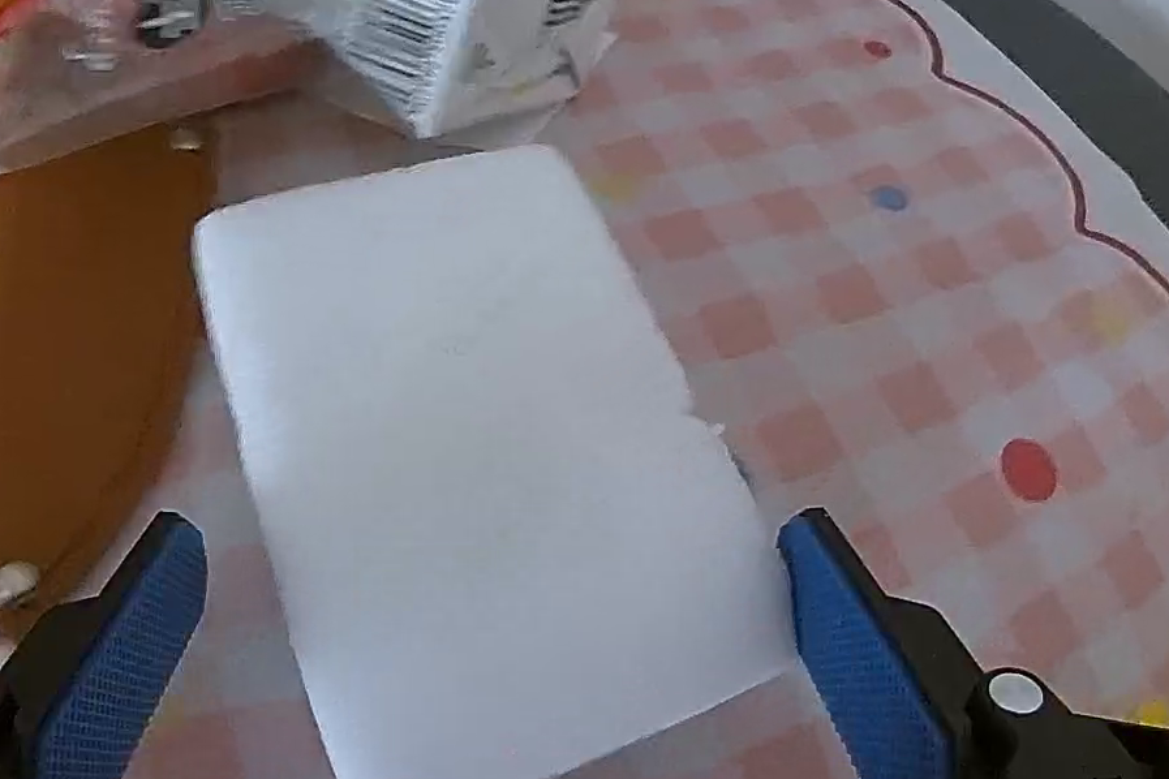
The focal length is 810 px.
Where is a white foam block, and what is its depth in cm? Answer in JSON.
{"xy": [529, 566], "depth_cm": 10.5}
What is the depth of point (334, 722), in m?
0.10
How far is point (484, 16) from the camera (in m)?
0.16
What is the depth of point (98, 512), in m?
0.13
